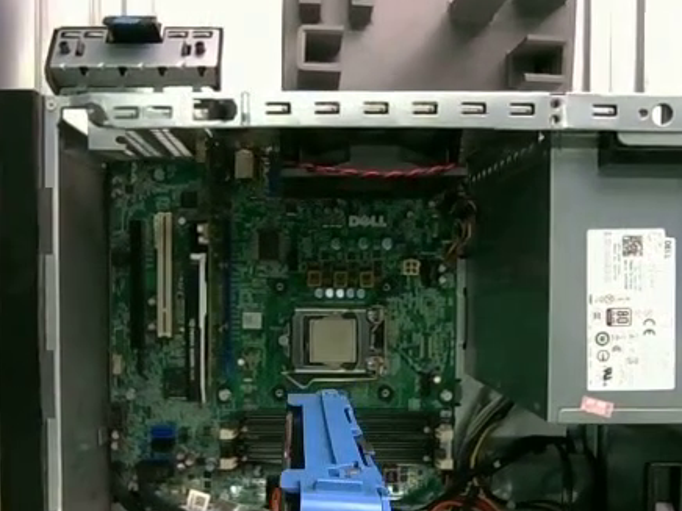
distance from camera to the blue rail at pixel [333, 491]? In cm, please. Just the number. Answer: 13.4
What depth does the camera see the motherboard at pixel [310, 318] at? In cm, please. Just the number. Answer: 42.8
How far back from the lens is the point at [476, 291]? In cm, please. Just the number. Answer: 42.9
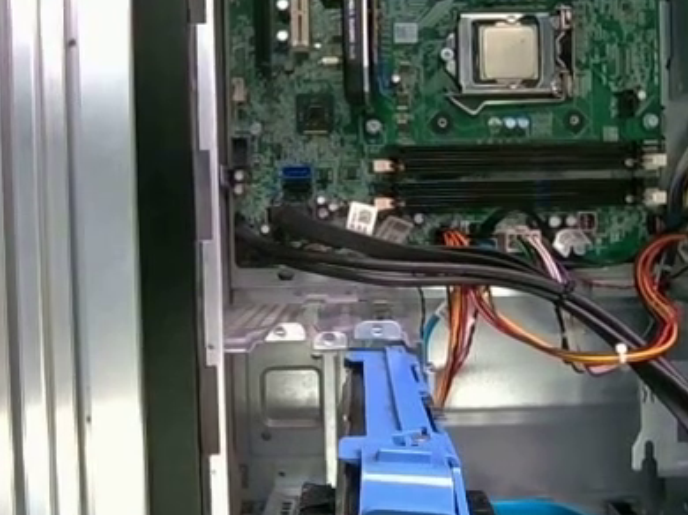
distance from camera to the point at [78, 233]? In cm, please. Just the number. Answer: 41.9
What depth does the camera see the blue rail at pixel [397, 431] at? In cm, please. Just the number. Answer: 15.5
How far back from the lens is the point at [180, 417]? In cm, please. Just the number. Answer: 24.2
